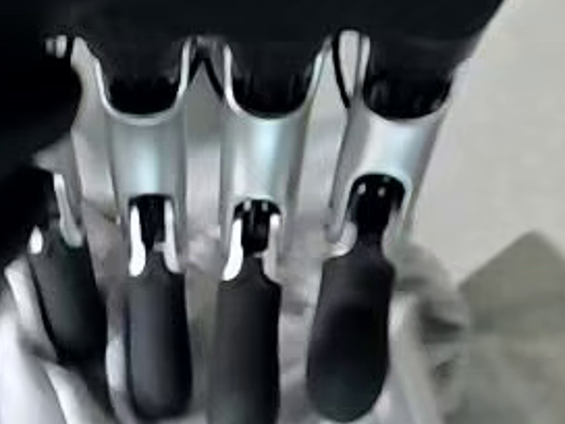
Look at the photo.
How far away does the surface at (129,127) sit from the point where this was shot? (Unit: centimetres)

Its depth is about 12.4 cm.

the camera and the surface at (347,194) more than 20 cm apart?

no

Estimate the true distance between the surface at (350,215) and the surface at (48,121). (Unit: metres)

0.071 m

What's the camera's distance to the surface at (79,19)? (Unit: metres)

0.068 m or so.

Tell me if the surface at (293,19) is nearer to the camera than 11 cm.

yes

